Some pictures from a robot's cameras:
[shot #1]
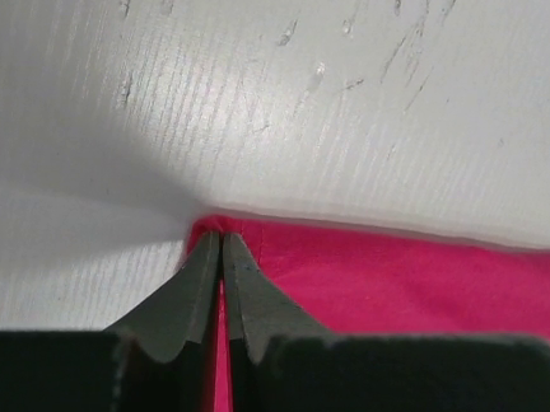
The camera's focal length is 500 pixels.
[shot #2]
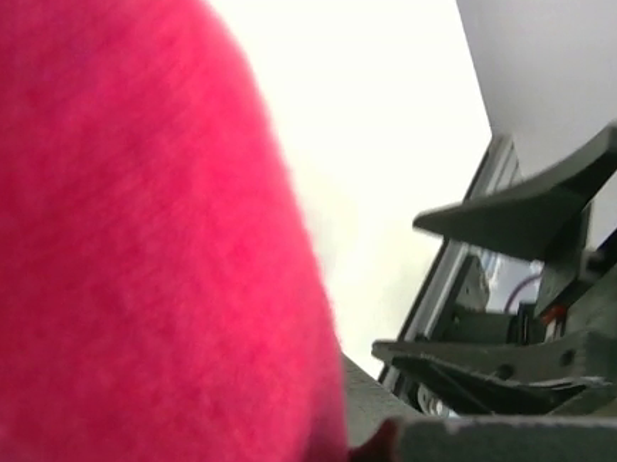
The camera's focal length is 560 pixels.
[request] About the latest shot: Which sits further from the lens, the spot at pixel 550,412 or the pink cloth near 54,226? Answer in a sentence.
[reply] Given the pink cloth near 54,226 and the spot at pixel 550,412, the farther one from the lens is the spot at pixel 550,412.
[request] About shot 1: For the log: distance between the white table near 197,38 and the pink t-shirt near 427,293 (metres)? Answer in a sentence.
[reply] The straight-line distance between the white table near 197,38 and the pink t-shirt near 427,293 is 0.136 m.
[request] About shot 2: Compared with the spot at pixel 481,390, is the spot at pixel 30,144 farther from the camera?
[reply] No
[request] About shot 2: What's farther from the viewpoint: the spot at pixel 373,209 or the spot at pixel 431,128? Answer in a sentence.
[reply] Ranking the spot at pixel 373,209 and the spot at pixel 431,128 by depth, the farther comes out as the spot at pixel 431,128.
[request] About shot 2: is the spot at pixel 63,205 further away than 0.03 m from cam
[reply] Yes
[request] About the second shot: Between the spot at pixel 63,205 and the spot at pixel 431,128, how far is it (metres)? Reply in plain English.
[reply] Straight-line distance, the spot at pixel 431,128 to the spot at pixel 63,205: 0.541 m.
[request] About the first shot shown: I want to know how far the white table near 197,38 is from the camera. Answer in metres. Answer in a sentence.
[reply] The range from the camera to the white table near 197,38 is 0.128 m.
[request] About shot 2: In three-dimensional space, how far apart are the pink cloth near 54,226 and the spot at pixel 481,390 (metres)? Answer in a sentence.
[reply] The distance from the pink cloth near 54,226 to the spot at pixel 481,390 is 0.240 m.
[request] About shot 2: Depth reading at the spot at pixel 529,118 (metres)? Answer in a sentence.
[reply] As far as I can tell, the spot at pixel 529,118 is 0.712 m from the camera.
